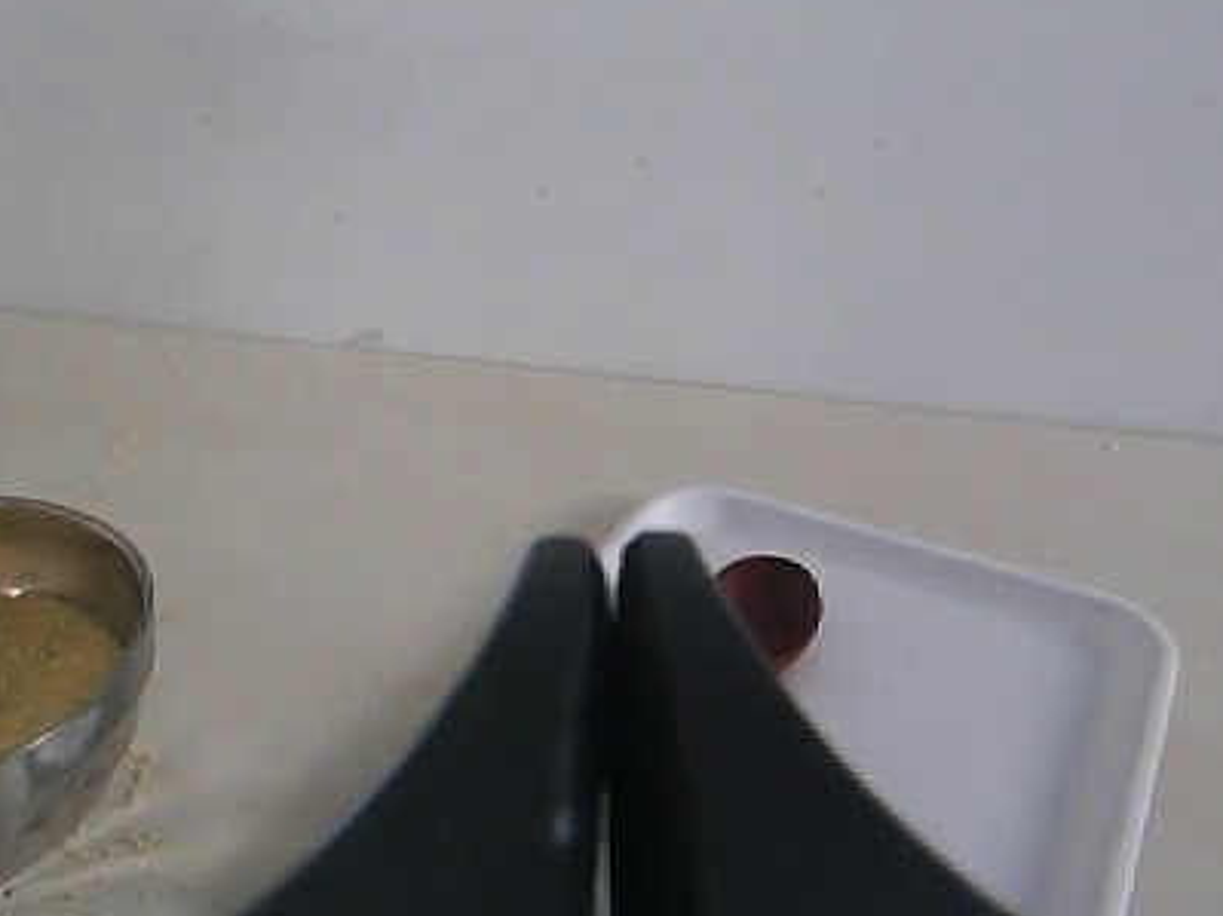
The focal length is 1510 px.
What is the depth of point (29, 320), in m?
0.750
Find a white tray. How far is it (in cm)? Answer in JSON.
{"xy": [997, 718], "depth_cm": 48.0}
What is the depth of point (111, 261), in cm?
74.3
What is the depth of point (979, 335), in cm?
67.6
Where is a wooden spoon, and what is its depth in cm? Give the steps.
Pixel: (773, 608)
Opposite edges: (750, 557), (808, 647)
Size in the image = √((808 − 750)² + (647 − 557)²) = 107 px
Physical size ≈ 3.7 cm
Depth = focal length × physical size ÷ size in the image = 1510 × 3.7 ÷ 107 = 52.2 cm
